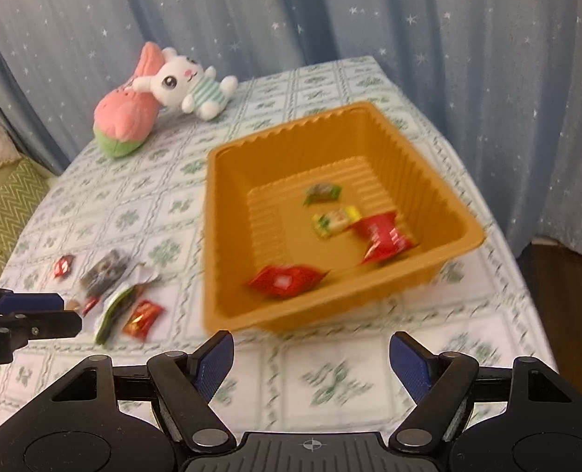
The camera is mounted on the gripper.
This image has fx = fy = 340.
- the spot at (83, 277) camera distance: 39.5 centimeters
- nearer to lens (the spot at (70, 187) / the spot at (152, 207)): the spot at (152, 207)
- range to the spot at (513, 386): 6.5 centimeters
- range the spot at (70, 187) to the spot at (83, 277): 39.4 centimeters
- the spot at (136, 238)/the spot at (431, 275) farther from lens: the spot at (136, 238)
